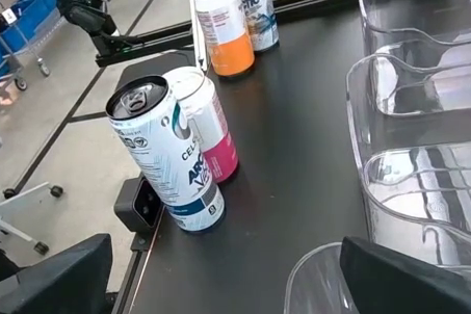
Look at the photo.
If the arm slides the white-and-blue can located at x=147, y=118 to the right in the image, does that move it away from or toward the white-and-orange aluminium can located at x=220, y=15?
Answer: Toward
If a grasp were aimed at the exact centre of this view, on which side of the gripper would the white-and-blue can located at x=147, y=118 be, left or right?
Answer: Left
